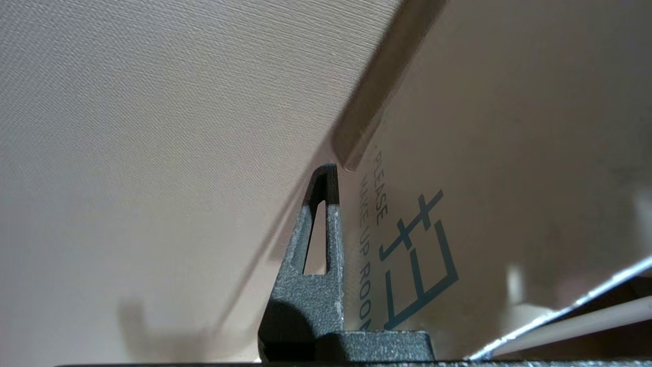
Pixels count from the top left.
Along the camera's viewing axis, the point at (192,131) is 17.4 cm out.
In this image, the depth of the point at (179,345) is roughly 55.4 cm.
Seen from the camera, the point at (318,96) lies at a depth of 16.4 cm.
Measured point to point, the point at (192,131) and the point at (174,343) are 49.2 cm apart.
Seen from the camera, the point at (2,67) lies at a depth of 13.4 cm.
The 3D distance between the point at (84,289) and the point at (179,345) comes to 28.7 cm.
